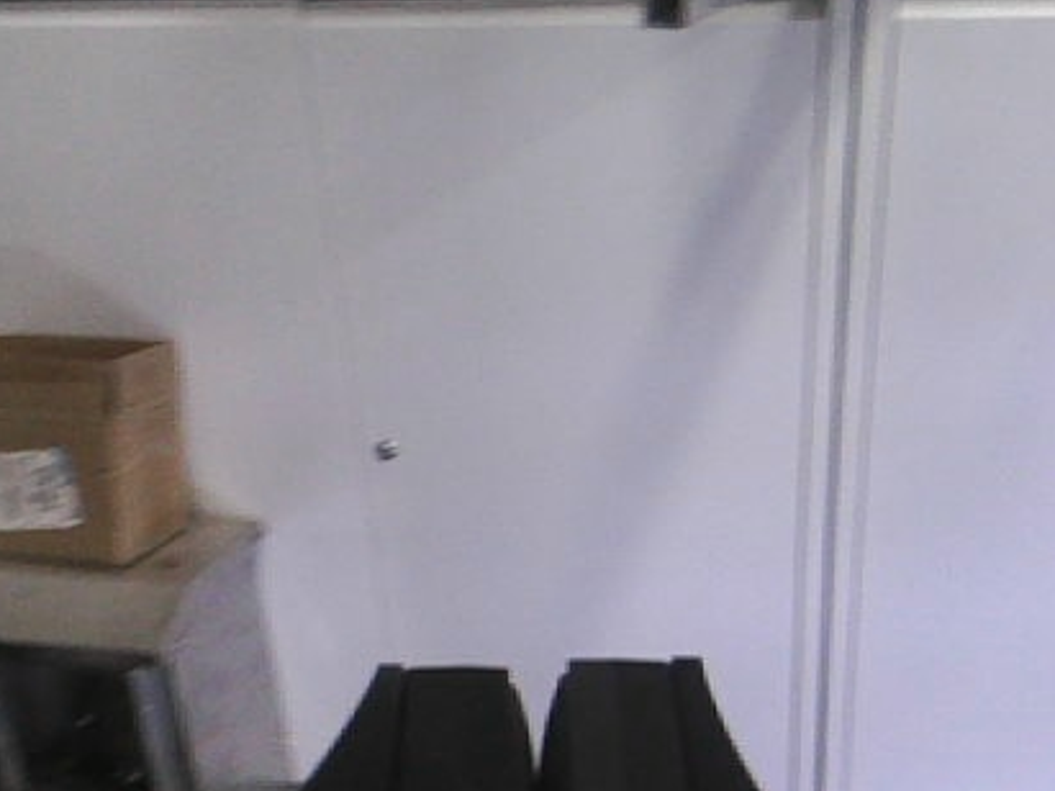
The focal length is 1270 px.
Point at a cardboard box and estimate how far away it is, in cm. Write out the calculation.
Location: (65, 466)
Opposite edges: (56, 337), (56, 558)
Apparent size = 558 - 337 = 221 px
True size ~ 24.2 cm
Distance = focal length * true size / apparent size = 1270 * 24.2 / 221 = 139.1 cm
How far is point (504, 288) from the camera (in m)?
1.166
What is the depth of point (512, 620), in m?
1.353
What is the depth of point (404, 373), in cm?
125.6
